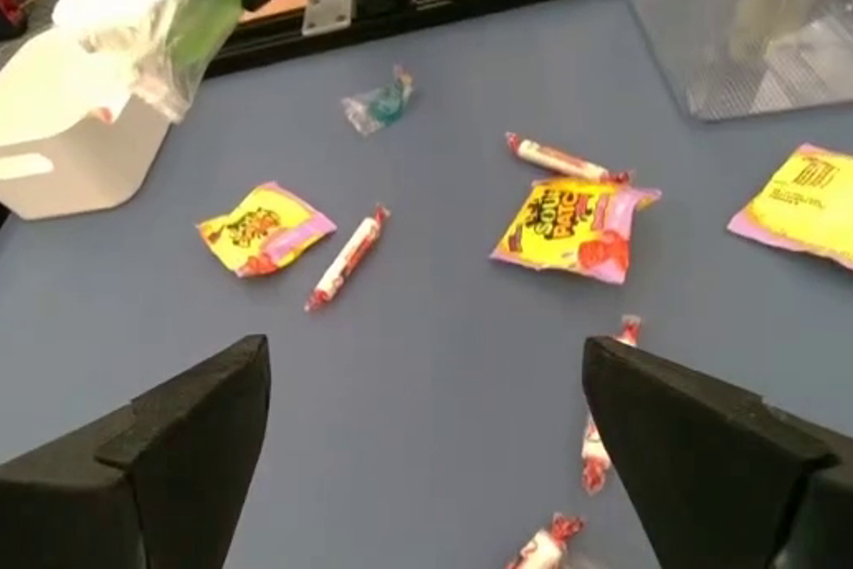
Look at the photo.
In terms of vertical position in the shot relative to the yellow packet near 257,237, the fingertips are further down.
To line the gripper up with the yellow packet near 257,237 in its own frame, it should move 9.7 cm to the left and 4.6 cm down.
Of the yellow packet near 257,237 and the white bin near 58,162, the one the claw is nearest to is the yellow packet.
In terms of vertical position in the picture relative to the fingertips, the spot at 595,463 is further down.
